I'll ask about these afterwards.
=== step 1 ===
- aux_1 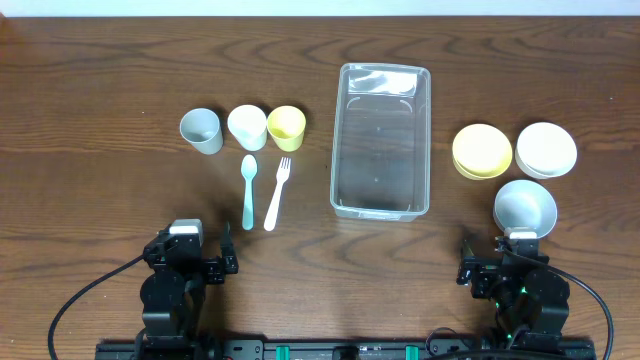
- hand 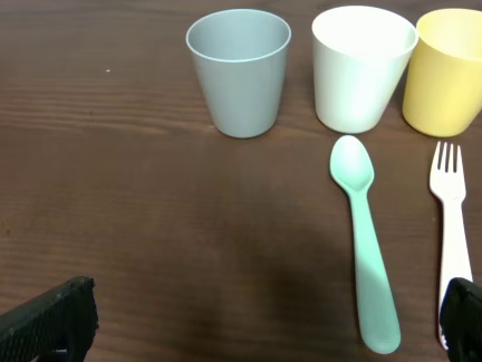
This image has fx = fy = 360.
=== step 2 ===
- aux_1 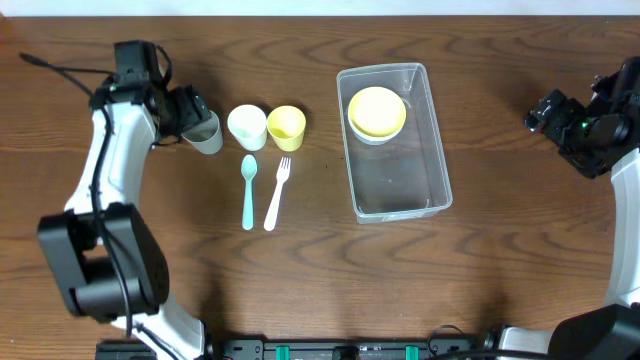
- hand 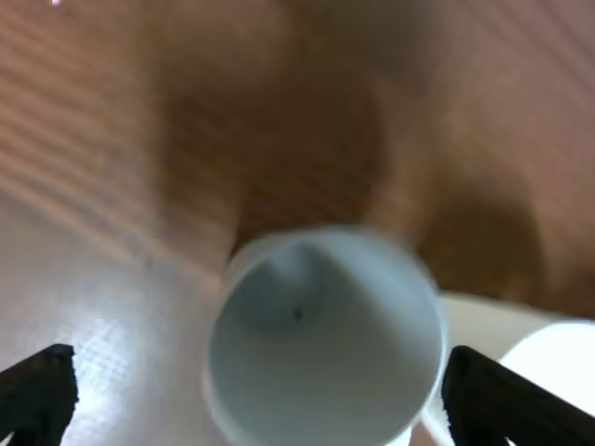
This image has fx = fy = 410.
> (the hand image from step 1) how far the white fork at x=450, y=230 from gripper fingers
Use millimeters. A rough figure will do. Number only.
196
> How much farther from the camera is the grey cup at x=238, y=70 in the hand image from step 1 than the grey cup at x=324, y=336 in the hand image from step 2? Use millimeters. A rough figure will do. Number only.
54
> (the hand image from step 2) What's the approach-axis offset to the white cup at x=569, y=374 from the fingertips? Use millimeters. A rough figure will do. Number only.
36
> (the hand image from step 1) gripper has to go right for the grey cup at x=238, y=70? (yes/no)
no
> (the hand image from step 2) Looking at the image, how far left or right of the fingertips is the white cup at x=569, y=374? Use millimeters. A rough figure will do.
115 to the right
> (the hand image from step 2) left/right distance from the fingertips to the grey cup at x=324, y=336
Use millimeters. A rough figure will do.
34 to the right
